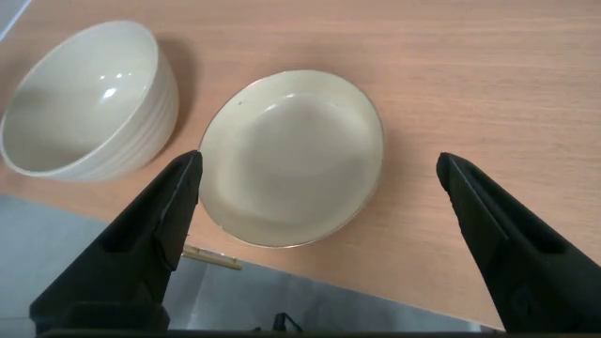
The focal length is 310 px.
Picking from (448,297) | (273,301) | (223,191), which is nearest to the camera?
(448,297)

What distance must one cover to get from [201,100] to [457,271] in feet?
0.919

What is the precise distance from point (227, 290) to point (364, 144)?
2.967ft

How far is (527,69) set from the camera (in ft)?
0.720

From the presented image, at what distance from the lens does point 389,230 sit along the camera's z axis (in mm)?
216

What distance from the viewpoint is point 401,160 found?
229 millimetres

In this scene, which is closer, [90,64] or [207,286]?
[90,64]

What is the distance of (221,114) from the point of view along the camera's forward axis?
27.1 centimetres

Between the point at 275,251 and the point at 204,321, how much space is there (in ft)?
2.948

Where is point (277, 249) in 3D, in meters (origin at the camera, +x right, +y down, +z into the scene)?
(-0.017, 0.063, 0.240)

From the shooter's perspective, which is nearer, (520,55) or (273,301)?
(520,55)

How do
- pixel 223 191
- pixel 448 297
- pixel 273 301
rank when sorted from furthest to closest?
1. pixel 273 301
2. pixel 223 191
3. pixel 448 297

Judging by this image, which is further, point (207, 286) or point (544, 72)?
point (207, 286)

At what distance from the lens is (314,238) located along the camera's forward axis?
0.213m

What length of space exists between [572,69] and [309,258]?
22.7cm

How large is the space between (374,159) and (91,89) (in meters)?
0.316

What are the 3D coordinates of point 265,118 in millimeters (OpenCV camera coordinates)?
(-31, -46, 281)

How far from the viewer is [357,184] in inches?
8.98

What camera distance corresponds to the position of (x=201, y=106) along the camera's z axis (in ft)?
1.064

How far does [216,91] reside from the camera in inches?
12.74

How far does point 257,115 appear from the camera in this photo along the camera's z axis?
0.926ft

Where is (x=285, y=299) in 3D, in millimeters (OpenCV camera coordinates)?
(-43, 401, 937)

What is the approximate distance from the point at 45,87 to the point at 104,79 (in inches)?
2.14
